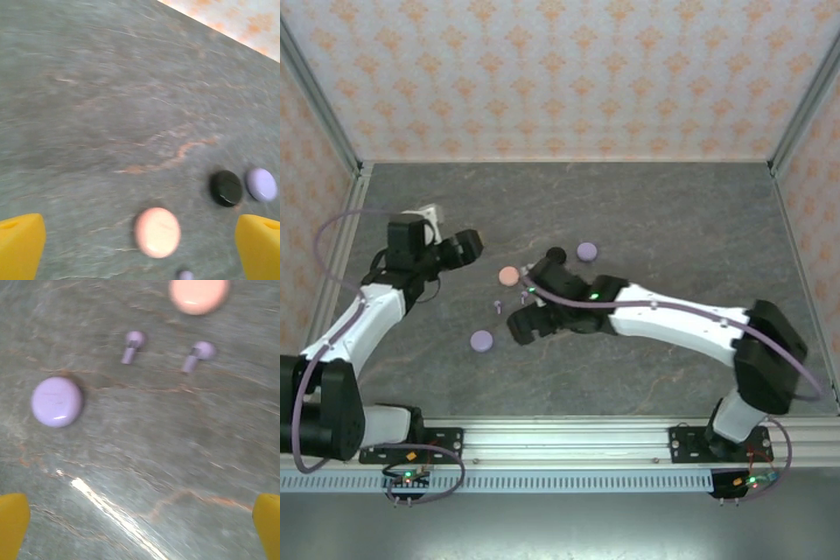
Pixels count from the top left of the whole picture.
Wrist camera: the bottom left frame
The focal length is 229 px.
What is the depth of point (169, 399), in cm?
21.3
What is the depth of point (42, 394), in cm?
21.9
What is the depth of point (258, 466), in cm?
19.2
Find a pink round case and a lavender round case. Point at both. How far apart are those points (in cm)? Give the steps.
Pink round case: at (197, 293), depth ~ 19.9 cm
Lavender round case: at (56, 400), depth ~ 21.6 cm
Difference across the image ~ 16.1 cm
Depth difference = 21.6 - 19.9 = 1.7 cm
Total distance = sqrt(difference across the image**2 + depth difference**2) = sqrt(16.1**2 + 1.7**2) = 16.2 cm
